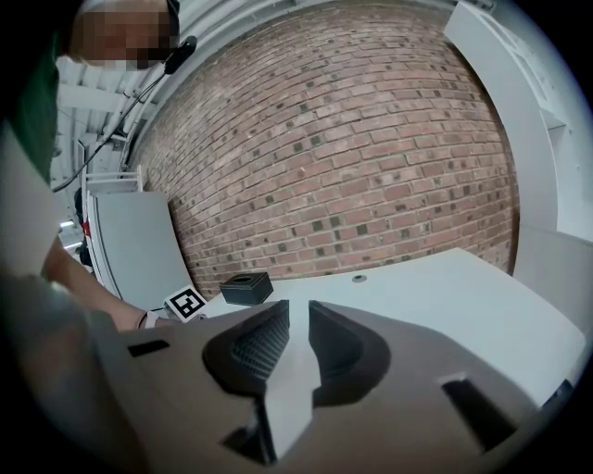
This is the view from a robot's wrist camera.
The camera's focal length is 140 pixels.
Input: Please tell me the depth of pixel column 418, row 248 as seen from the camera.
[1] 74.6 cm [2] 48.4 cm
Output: [2] 48.4 cm
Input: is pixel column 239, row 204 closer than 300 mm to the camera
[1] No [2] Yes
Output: [1] No
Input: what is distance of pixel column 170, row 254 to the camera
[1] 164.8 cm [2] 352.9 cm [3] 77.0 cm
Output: [3] 77.0 cm
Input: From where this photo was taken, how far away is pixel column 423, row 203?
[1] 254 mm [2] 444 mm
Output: [2] 444 mm
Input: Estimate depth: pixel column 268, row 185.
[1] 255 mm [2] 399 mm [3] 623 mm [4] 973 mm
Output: [3] 623 mm
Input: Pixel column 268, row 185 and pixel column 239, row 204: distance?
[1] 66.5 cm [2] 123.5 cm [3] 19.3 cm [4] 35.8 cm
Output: [3] 19.3 cm
